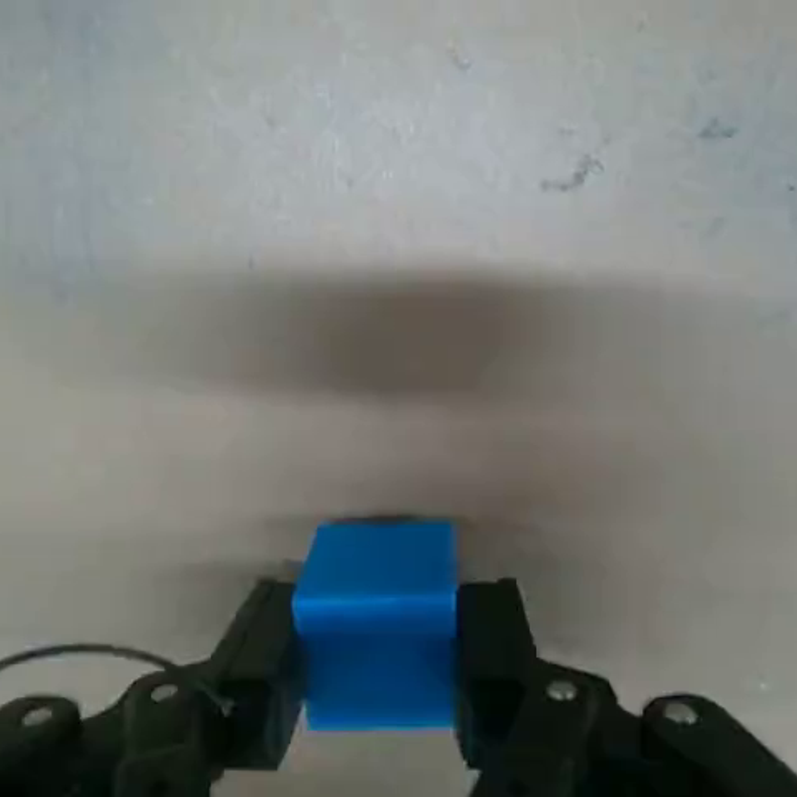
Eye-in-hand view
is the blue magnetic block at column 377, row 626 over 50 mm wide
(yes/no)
no
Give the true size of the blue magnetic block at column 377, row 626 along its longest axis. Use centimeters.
4.7
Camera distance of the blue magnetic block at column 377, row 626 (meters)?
0.126
